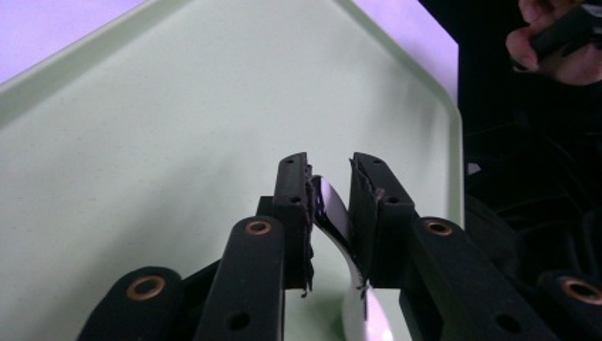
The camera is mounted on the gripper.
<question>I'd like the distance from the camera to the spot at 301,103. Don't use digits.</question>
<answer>twenty-two centimetres</answer>
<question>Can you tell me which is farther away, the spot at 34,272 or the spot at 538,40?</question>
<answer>the spot at 538,40</answer>
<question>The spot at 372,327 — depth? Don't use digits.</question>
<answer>thirteen centimetres</answer>
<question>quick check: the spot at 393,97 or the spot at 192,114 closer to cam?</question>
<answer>the spot at 192,114</answer>
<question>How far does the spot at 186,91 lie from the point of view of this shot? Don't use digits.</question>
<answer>seventeen centimetres</answer>
